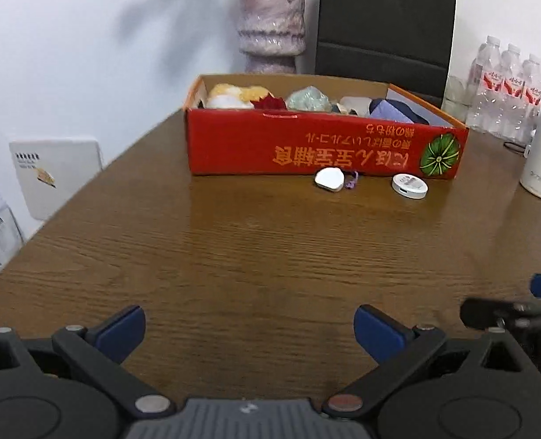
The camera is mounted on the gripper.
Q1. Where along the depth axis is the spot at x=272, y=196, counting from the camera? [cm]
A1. 30.1 cm, roughly.

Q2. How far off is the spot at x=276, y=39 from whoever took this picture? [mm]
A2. Looks like 513 mm.

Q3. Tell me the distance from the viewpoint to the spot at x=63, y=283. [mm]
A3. It's about 193 mm away.

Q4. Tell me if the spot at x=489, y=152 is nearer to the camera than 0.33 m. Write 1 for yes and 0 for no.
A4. 0

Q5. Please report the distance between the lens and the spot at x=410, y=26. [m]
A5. 0.472 m, roughly.

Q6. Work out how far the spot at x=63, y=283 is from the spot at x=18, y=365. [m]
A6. Around 0.155 m, point to point.

